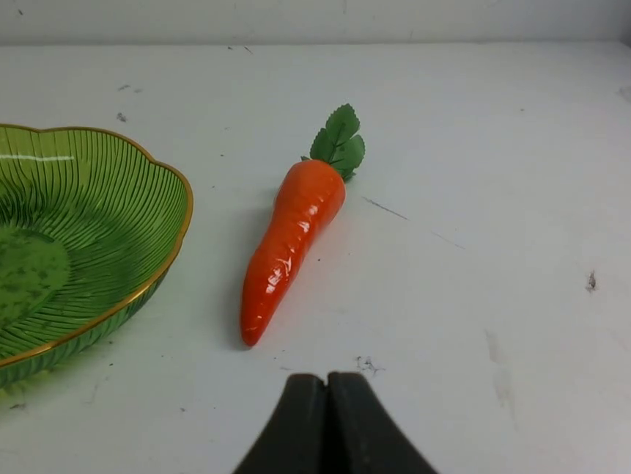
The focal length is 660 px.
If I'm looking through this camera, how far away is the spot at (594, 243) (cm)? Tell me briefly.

The spot at (594, 243) has a depth from the camera of 42.3 cm.

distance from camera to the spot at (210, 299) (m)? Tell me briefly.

The spot at (210, 299) lies at roughly 0.379 m from the camera.

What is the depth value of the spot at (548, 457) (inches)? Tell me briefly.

Seen from the camera, the spot at (548, 457) lies at a depth of 11.4 in.

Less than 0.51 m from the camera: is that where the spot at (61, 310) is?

yes

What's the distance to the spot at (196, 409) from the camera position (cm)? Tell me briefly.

Measured from the camera, the spot at (196, 409) is 31.0 cm away.

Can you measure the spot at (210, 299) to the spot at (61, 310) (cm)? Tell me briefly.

The spot at (210, 299) and the spot at (61, 310) sit about 8.1 cm from each other.

